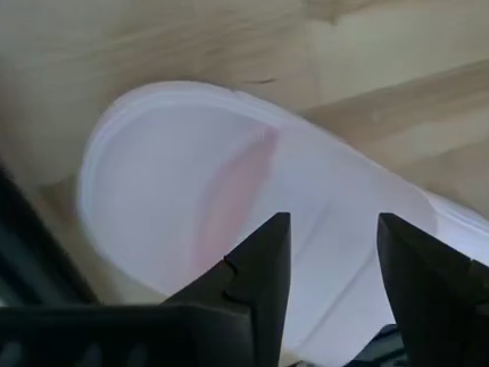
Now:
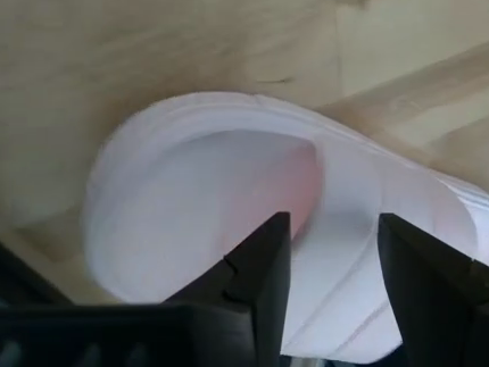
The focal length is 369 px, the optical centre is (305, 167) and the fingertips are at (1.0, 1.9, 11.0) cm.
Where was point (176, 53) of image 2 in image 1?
[170, 50]
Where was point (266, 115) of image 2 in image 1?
[241, 103]
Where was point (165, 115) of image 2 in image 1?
[153, 95]
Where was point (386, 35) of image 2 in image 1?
[360, 50]
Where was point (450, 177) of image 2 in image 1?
[443, 198]
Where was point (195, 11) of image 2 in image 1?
[186, 16]
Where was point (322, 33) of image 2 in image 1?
[296, 43]
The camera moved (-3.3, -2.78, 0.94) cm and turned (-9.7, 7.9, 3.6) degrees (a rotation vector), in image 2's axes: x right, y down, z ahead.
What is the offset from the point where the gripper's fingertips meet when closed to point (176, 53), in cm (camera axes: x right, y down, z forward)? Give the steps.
In image 1: (170, 50)
Lens distortion: small
Without the rotation = (170, 50) rotated by (9.7, -7.9, -3.6) degrees = (85, -22)
Parallax in x = 85 - 176 = -91 px
Pixels from centre = 85 - 305 = -220 px
Depth = (focal length * move right - pixels from centre * move ahead) / parallax = (369 * (-3.3) - (-220) * 0.94) / (-91) = (-1217.7 - (-206.8)) / (-91) = -1010.9 / (-91) = 11.1 cm
Right of the camera = (x - centre x) * depth / focal length = (176 - 305) * 11.1 / 369 = -3.9 cm
Down from the camera = (y - centre y) * depth / focal length = (53 - 167) * 11.1 / 369 = -3.4 cm
From the fingertips = (right, down, depth) - fingertips = (-3.9, -3.4, 11.1) - (1.0, 1.9, 11.0) = (-4.9, -5.3, 0.1) cm
If I closed now, would that point be between the fingertips? no
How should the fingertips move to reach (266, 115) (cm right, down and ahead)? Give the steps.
In image 1: (241, 103)
Lens distortion: small
Without the rotation = (241, 103) rotated by (9.7, -7.9, -3.6) degrees = (176, 39)
Parallax in x = 176 - 266 = -90 px
Pixels from centre = 176 - 305 = -129 px
Depth = (focal length * move right - pixels from centre * move ahead) / parallax = (369 * (-3.3) - (-129) * 0.94) / (-90) = (-1217.7 - (-121.26)) / (-90) = -1096.44 / (-90) = 12.2 cm
Right of the camera = (x - centre x) * depth / focal length = (266 - 305) * 12.2 / 369 = -1.3 cm
Down from the camera = (y - centre y) * depth / focal length = (115 - 167) * 12.2 / 369 = -1.7 cm
From the fingertips = (right, down, depth) - fingertips = (-1.3, -1.7, 12.2) - (1.0, 1.9, 11.0) = (-2.3, -3.6, 1.2) cm
If I closed now, would that point be between the fingertips? no
